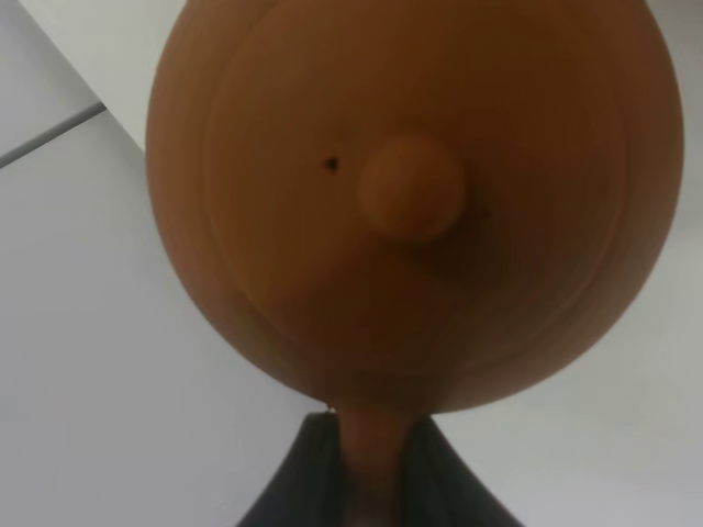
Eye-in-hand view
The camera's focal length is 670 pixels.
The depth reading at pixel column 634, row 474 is 0.272 m.
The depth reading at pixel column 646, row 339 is 0.223 m.
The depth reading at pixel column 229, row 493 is 0.349 m.
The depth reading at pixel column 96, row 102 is 0.293 m.
